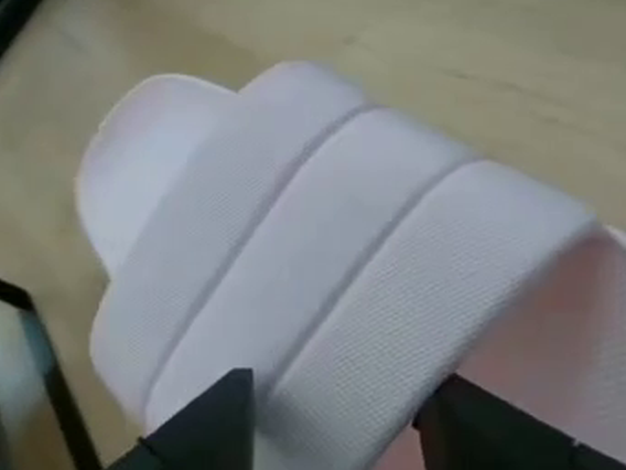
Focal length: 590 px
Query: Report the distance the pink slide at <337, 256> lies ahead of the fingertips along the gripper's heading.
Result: About 0.009 meters
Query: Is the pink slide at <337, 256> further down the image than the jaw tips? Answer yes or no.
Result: No
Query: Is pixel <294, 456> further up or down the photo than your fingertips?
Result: Down
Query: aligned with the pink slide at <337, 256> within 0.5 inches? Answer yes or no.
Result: No
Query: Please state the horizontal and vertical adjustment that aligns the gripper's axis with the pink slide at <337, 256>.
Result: Right by 0.001 meters, up by 0.023 meters
